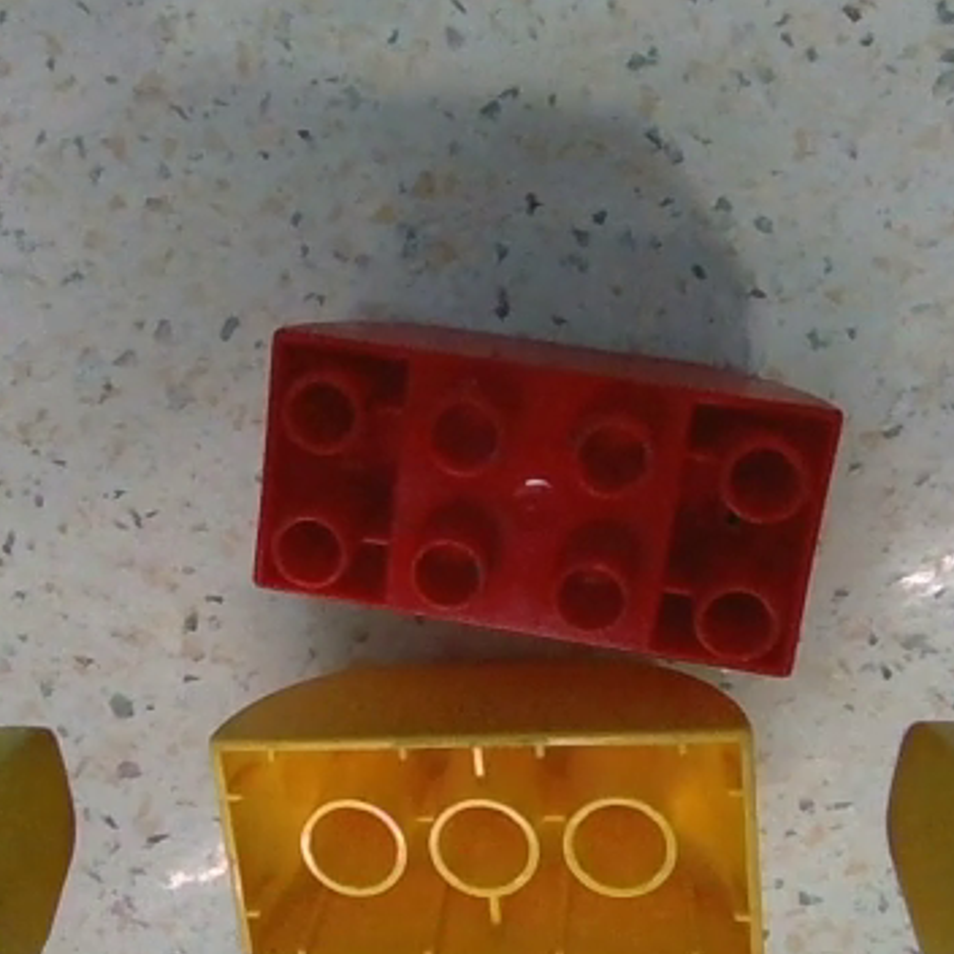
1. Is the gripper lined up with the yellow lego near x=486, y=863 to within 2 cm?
Nope.
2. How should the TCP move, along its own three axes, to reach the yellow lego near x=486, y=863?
Right 0.2 cm; down 4.0 cm; forward 2.4 cm.
